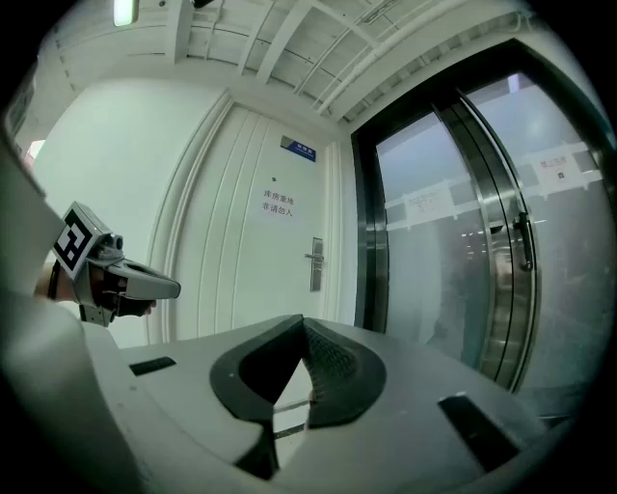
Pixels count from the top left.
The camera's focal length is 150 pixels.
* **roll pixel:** Not in frame
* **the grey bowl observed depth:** No grey bowl visible
